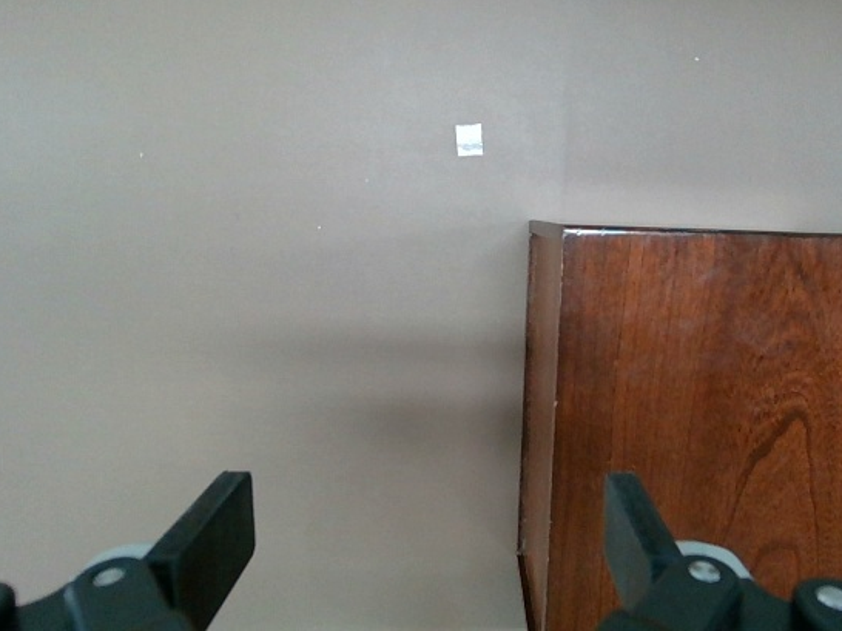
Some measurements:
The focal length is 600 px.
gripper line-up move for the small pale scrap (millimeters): 10 right; 153 up
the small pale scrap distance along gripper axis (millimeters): 418
